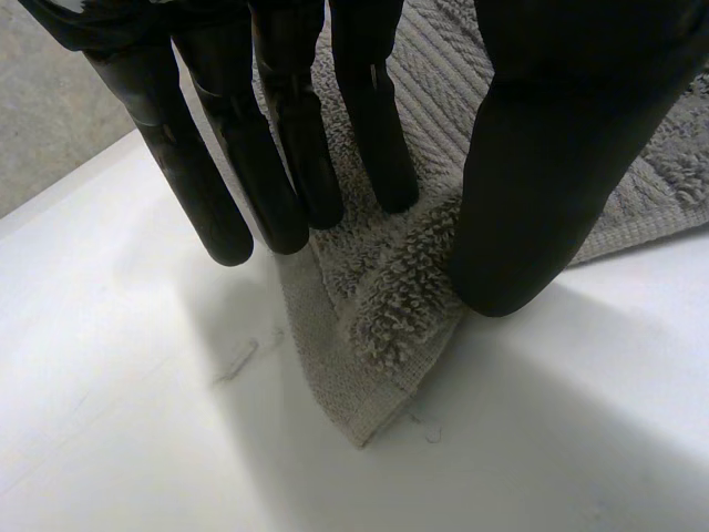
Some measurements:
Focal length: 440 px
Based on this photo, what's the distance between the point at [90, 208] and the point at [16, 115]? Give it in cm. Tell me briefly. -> approx 28.3 centimetres
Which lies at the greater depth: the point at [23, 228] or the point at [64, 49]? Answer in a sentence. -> The point at [64, 49] is the more distant one.
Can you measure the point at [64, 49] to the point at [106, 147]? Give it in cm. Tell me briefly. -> Estimated: 12.0 centimetres.
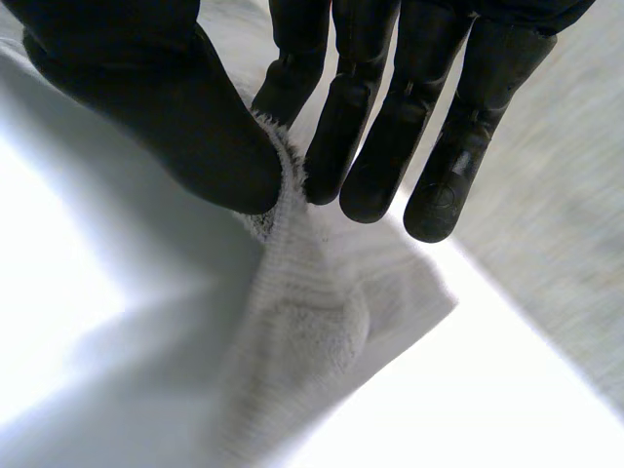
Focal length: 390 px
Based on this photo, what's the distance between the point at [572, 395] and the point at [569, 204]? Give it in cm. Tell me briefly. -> approx 26.7 centimetres
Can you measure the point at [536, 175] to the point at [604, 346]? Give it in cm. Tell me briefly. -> Estimated: 24.9 centimetres.
